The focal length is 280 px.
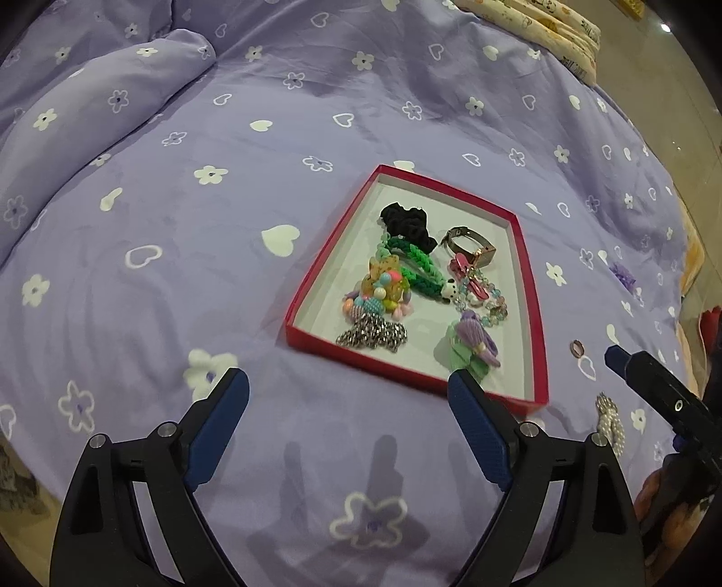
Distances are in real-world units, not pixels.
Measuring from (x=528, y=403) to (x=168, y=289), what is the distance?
294 millimetres

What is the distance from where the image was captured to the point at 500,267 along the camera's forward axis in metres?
0.300

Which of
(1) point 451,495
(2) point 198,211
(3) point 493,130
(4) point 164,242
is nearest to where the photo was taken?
(1) point 451,495

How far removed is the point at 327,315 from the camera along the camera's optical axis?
8.74 inches

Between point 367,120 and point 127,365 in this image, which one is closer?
point 127,365

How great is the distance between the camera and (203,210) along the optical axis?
0.847 ft

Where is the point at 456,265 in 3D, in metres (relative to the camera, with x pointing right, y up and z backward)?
(0.113, 0.033, -0.273)

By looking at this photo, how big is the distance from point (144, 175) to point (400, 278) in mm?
347

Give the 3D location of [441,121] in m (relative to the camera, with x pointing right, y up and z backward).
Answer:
(0.185, 0.344, -0.447)

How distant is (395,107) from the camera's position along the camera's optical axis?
42.9cm

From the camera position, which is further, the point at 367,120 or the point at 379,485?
the point at 367,120

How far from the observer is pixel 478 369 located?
197 millimetres

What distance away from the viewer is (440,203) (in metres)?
0.362

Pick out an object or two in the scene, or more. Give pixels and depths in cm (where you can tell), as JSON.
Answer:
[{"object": "black scrunchie", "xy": [406, 223], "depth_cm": 27.3}, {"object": "purple bedspread", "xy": [180, 225], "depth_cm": 24.1}, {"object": "watch", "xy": [469, 249]}, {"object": "red tray", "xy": [315, 270], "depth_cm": 22.4}]

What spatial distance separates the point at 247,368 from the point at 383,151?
0.387m

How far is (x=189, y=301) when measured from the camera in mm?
192

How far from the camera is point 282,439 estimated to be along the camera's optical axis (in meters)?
0.153

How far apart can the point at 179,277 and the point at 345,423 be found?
17.4 cm
